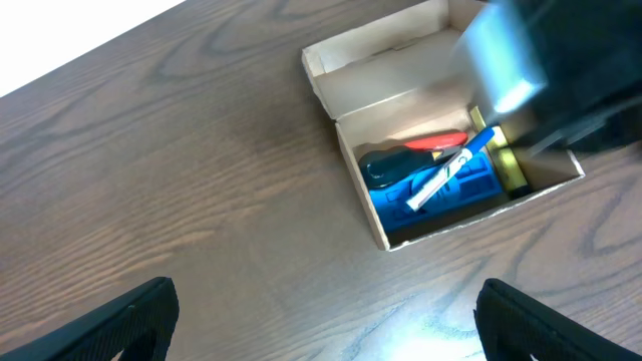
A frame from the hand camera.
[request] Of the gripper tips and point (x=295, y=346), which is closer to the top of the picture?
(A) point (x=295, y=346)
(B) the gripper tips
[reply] B
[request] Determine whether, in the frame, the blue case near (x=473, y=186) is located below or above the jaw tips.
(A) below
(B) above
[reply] B
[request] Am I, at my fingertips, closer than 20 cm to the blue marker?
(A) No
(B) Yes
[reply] A
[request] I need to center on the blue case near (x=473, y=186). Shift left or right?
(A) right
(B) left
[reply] A
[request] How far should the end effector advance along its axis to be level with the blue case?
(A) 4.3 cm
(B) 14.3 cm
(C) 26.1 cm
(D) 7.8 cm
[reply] C
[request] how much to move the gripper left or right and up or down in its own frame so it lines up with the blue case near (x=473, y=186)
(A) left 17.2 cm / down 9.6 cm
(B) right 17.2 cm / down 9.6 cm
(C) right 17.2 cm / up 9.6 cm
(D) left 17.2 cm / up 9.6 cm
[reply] B
